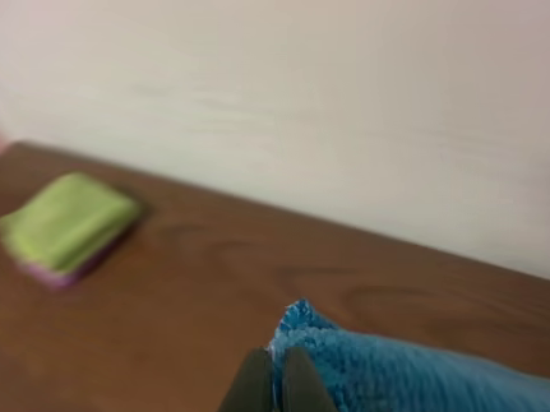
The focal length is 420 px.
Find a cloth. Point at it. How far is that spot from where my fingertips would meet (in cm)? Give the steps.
Where the fingertips would meet: pixel (269, 379), depth: about 9.5 cm
Cloth: pixel (79, 214), depth: about 59.9 cm
Ahead = object depth - fingertip depth = 59.9 - 9.5 = 50.4 cm
Right of the fingertips: about -27.7 cm
Down from the fingertips: about -5.3 cm
Distance = sqrt(ahead^2 + right^2 + down^2) = sqrt(50.4^2 + (-27.7)^2 + (-5.3)^2) = 57.8 cm
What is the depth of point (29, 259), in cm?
56.9
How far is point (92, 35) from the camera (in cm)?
59.5
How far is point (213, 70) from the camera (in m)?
0.528
